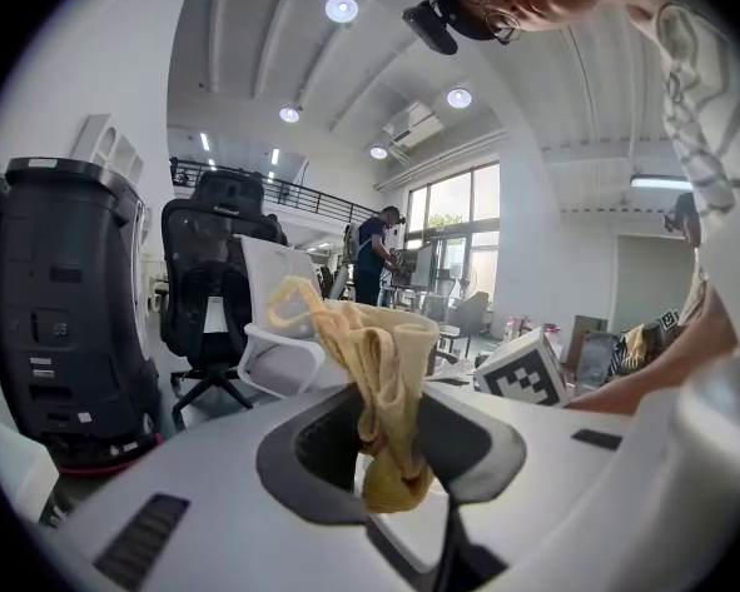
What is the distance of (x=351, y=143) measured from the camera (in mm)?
5391

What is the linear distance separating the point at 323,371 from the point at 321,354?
0.179m

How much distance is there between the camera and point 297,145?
4.850m

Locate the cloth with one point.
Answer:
(381,386)

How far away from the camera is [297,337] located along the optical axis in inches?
34.63

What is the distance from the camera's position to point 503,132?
287.7 cm

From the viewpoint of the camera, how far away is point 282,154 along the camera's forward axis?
195.52 inches

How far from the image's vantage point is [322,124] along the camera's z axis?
473.3 cm

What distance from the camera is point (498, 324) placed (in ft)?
11.653

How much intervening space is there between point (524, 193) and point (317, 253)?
22.574 ft

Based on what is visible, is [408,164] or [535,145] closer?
[535,145]

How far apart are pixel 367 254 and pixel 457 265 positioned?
145.79 inches

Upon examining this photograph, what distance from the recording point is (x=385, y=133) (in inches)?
185.24

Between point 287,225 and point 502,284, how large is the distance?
19.635 feet

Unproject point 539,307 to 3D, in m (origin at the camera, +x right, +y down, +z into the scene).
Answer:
(3.260, 0.237, 2.892)

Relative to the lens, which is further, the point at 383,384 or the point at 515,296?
the point at 515,296

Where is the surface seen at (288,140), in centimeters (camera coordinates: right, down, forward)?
(-259.6, -479.3, 466.4)

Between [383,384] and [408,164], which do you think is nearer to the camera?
[383,384]
